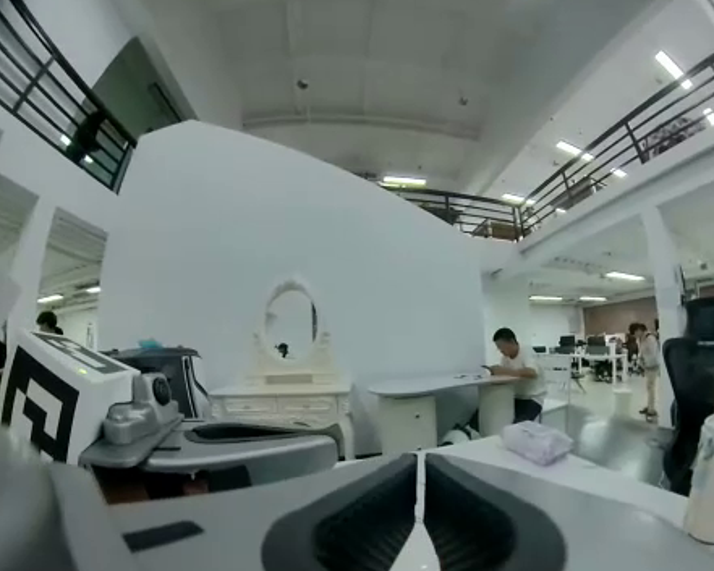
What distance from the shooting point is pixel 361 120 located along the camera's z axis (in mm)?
5306

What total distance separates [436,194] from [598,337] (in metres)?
5.487

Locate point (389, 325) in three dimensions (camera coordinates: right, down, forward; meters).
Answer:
(0.269, 0.341, 2.052)

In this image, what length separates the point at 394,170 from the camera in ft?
22.635

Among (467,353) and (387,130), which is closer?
(467,353)

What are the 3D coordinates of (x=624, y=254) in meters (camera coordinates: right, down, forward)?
(4.799, -0.873, 2.914)

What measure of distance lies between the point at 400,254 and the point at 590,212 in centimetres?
271.7

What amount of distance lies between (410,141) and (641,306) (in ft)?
22.973

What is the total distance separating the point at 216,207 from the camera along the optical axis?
218.9cm

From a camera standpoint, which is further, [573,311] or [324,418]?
[573,311]

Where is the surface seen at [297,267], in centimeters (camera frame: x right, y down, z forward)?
(-51.6, -15.8, 217.6)

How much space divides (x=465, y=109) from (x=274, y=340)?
18.810ft

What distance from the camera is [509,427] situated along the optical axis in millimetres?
490

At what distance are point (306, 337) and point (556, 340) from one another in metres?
6.192

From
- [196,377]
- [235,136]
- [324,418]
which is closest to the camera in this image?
[324,418]

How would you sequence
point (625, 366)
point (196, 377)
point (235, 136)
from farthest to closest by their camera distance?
point (625, 366), point (235, 136), point (196, 377)

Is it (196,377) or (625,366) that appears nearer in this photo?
(196,377)

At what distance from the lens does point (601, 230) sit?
224.3 centimetres

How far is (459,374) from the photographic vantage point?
1899 millimetres

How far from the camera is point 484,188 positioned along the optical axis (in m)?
5.941

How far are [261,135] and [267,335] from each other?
5.975 metres

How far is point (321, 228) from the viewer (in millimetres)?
2260

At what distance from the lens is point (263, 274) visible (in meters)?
2.148
